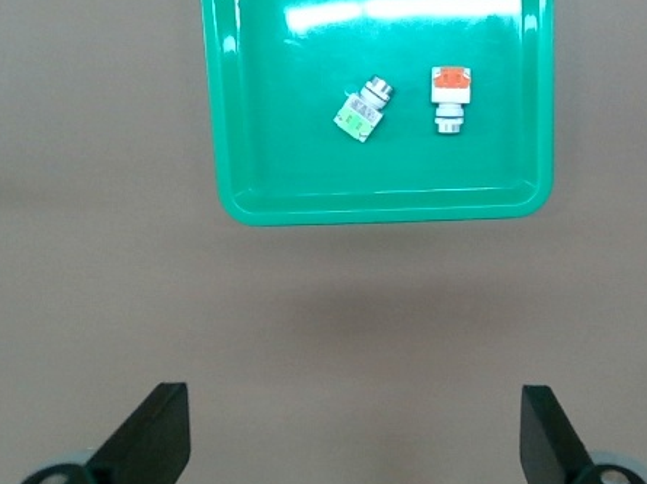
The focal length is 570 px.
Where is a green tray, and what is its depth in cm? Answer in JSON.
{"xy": [303, 22], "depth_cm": 56.0}
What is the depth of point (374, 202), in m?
0.57
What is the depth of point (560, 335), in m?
0.60
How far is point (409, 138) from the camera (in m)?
0.57
